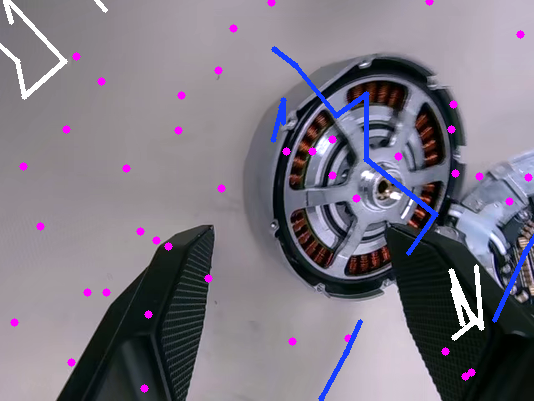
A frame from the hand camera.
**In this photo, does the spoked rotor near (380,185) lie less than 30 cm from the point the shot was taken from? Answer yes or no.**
yes

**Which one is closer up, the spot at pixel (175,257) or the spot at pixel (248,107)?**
spot at pixel (175,257)

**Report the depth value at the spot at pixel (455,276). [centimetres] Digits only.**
6.7

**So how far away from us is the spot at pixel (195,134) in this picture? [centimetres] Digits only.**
12.7

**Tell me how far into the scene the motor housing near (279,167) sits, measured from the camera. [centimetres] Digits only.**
12.9

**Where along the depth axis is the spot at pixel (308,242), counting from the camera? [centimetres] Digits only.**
13.8

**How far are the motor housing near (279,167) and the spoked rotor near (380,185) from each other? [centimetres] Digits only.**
4.4

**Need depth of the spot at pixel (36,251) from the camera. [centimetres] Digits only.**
11.5

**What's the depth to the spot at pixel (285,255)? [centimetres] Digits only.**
13.4

